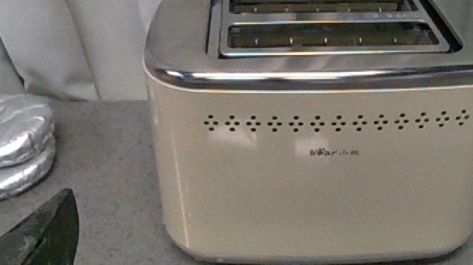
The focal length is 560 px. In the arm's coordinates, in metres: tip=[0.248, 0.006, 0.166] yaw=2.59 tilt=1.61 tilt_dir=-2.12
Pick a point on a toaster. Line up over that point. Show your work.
Toaster: pixel (328, 114)
Where the gripper would land: below the picture
Offset right in the picture ~ 0.035 m
Offset up in the picture ~ 0.219 m
Picture right, in the arm's axes = (cos(yaw), sin(yaw)) = (cos(2.59), sin(2.59)) = (-0.852, 0.524)
Picture up, in the arm's axes = (-sin(yaw), cos(yaw)) = (-0.524, -0.852)
Move = offset right * picture right + offset up * picture up = 0.035 * (-0.852, 0.524) + 0.219 * (-0.524, -0.852) = (-0.145, -0.168) m
New position = tip + move = (0.248, 0.006) + (-0.145, -0.168) = (0.103, -0.162) m
Distance to move = sqrt((-0.145)**2 + (-0.168)**2) = 0.222 m
Lined up before moving (within 0.02 m)? 0.222 >= 0.02, so no
